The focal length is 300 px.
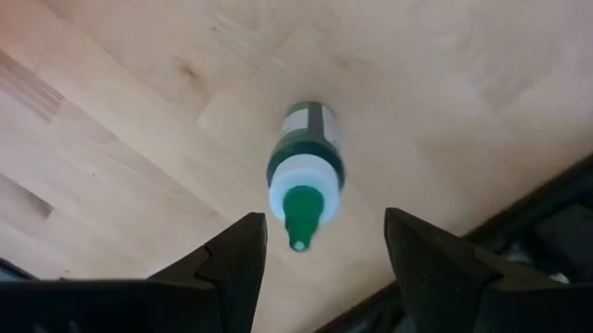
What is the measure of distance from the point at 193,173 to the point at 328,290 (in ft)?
0.52

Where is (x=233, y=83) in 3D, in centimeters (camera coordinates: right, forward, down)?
(-4.1, 19.4, -5.4)

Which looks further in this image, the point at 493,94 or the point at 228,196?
the point at 228,196

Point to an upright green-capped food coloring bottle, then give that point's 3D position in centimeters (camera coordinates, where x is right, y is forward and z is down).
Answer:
(305, 168), at (0.4, 12.9, 0.0)

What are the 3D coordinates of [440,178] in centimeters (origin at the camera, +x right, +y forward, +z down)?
(10.4, 21.7, 0.8)

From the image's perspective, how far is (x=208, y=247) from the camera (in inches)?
2.86

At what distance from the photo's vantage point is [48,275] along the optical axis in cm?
28.2

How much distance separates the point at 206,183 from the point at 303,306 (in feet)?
0.49

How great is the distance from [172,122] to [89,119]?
0.06 metres

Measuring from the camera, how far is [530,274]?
0.06 m

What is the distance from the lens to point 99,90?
0.20 metres

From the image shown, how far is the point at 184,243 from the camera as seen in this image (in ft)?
0.84

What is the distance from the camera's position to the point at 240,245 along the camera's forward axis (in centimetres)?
7.4

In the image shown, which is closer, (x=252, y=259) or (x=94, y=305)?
(x=94, y=305)

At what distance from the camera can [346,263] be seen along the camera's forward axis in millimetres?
256

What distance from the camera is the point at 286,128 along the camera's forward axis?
17.5 centimetres

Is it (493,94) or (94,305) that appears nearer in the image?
(94,305)

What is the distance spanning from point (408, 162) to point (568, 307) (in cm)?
17.7
